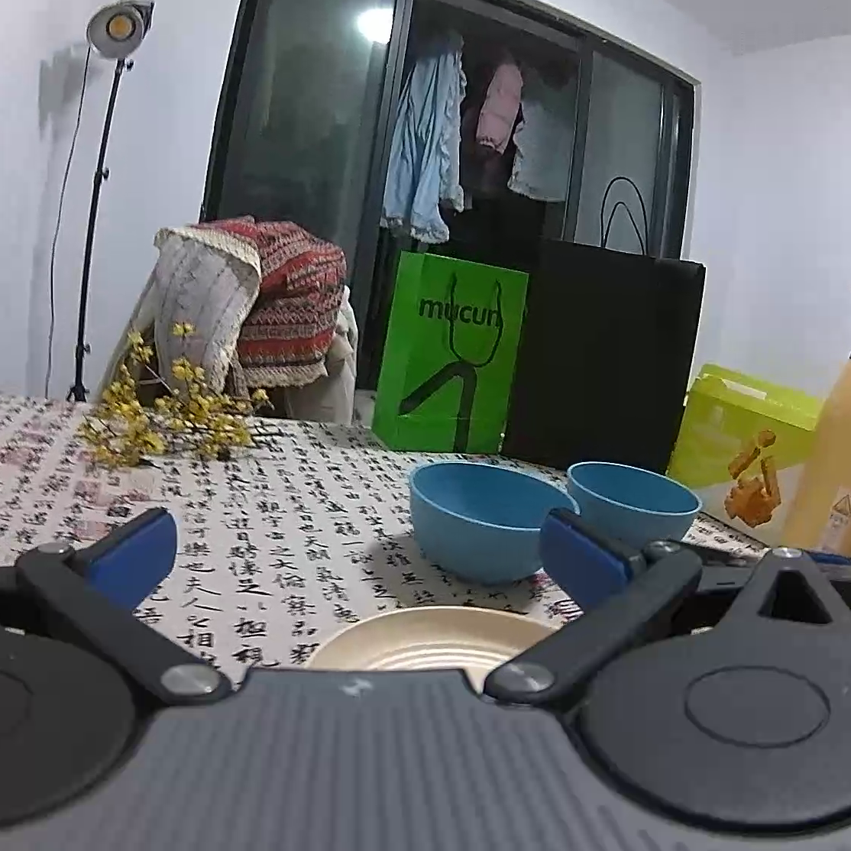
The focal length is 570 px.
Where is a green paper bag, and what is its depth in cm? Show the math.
Pixel: (456, 314)
Edges: (385, 346), (514, 368)
Span in pixels = √((514 - 385)² + (368 - 346)²) = 131 px
True span ≈ 19.1 cm
Distance = focal length × true span / span in pixels = 570 × 19.1 / 131 = 83.1 cm
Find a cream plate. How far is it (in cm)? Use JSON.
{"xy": [426, 638], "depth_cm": 32.3}
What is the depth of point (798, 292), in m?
2.271
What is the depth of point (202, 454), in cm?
65.9
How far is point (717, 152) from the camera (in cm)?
257.9
